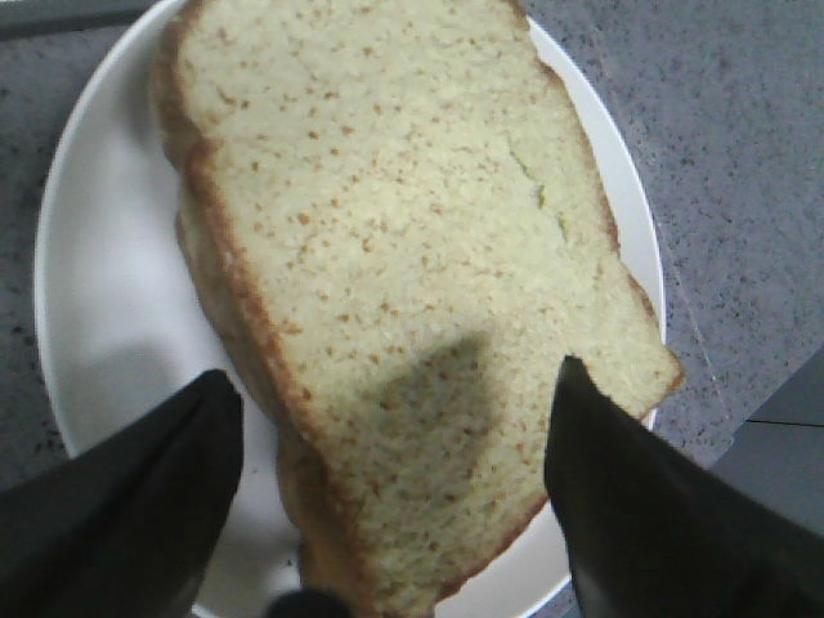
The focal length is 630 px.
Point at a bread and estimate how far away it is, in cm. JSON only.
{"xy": [395, 225], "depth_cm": 14.0}
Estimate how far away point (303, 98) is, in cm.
13.4
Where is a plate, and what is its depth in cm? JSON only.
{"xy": [124, 334], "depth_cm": 14.0}
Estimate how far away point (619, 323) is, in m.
0.171
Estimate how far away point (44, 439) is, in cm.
13.4
